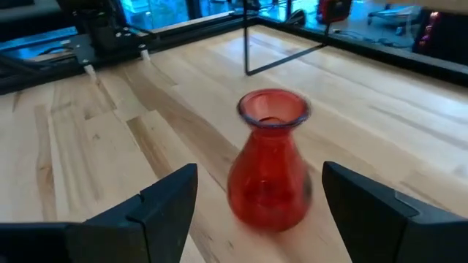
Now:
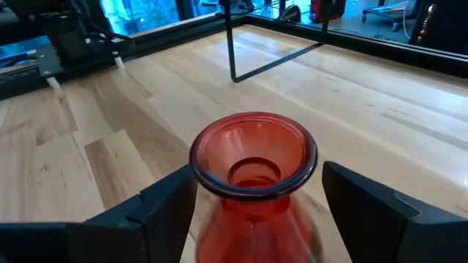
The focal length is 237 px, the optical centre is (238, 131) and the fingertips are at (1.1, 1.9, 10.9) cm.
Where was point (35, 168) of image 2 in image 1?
[88, 137]
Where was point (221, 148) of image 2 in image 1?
[254, 110]
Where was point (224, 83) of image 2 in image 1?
[238, 76]
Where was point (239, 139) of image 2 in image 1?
[264, 106]
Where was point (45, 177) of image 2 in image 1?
[98, 144]
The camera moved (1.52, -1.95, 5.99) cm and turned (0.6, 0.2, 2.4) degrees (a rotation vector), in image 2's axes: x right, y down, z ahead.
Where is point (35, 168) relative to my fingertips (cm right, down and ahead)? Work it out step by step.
Match in image 1: (88, 137)
Lens distortion: small
With the camera's turn undone = (88, 137) rotated by (-0.6, -0.2, -2.4) degrees = (87, 146)
Disparity in x = 87 - 35 = 52 px
Pixels from centre = 87 - 238 = -151 px
Depth = (focal length · move right - pixels from centre · move ahead) / disparity = (237 · 1.52 - (-151) · 5.99) / 52 = (360.24 - (-904.49)) / 52 = 1264.73 / 52 = 24.3 cm
Right of the camera ≈ -21.2 cm
Down from the camera ≈ 3.8 cm
Offset = (right, down, depth) - fingertips = (-21.2, 3.8, 24.3) - (1.1, 1.9, 10.9) = (-22.3, 1.9, 13.4) cm
Between the fingers? no
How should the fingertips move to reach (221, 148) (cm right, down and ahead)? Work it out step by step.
Match in image 1: (254, 110)
Lens distortion: small
With the camera's turn undone = (254, 110) rotated by (-0.6, -0.2, -2.4) degrees = (252, 112)
Disparity in y = 112 - 148 = -36 px
Pixels from centre = 112 - 131 = -19 px
Depth = (focal length · move down - pixels from centre · move ahead) / disparity = (237 · (-1.95) - (-19) · 5.99) / (-36) = (-462.15 - (-113.81)) / (-36) = -348.34 / (-36) = 9.7 cm
Right of the camera = (x - centre x) · depth / focal length = (221 - 238) · 9.7 / 237 = -0.7 cm
Down from the camera = (y - centre y) · depth / focal length = (148 - 131) · 9.7 / 237 = 0.7 cm
Offset = (right, down, depth) - fingertips = (-0.7, 0.7, 9.7) - (1.1, 1.9, 10.9) = (-1.8, -1.2, -1.2) cm
Between the fingers? maybe
